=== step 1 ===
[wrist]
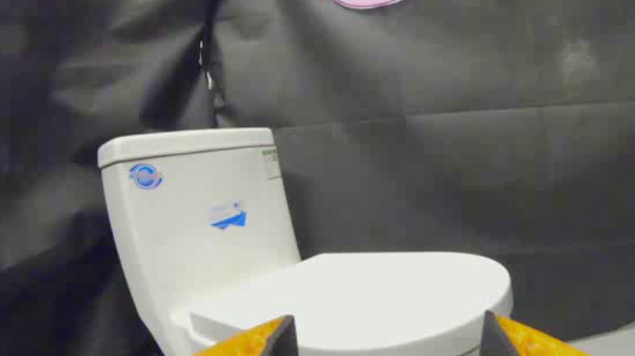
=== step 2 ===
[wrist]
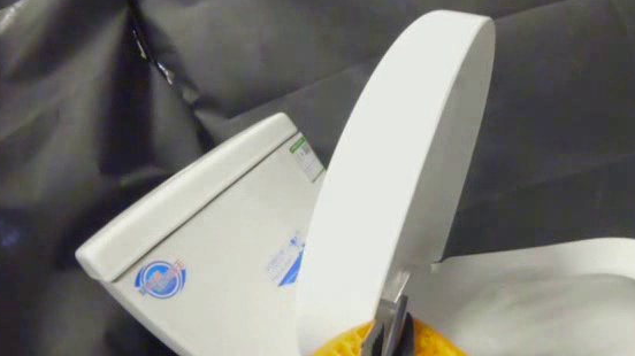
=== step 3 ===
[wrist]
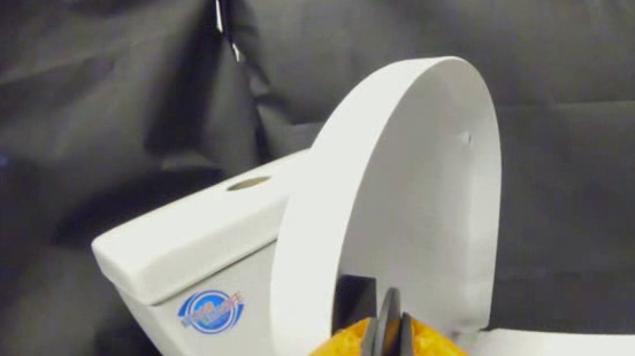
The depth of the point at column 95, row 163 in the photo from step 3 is 36.1 cm.
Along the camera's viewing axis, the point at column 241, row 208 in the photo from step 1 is 56.6 cm out.
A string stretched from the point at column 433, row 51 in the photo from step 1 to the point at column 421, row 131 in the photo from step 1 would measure 19.7 cm.
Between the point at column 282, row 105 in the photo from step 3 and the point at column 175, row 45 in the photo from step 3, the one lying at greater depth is the point at column 282, row 105 in the photo from step 3.
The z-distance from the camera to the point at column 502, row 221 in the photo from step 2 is 60.7 cm.
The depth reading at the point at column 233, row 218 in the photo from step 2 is 36.2 cm.
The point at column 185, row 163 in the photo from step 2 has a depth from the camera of 63.3 cm.
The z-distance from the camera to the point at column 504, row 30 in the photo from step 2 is 47.3 cm.
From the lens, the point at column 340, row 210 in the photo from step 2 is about 12.7 cm away.
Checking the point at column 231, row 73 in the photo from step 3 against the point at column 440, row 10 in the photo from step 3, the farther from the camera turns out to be the point at column 231, row 73 in the photo from step 3.
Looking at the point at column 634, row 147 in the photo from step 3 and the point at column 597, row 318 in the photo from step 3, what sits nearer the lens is the point at column 634, row 147 in the photo from step 3.
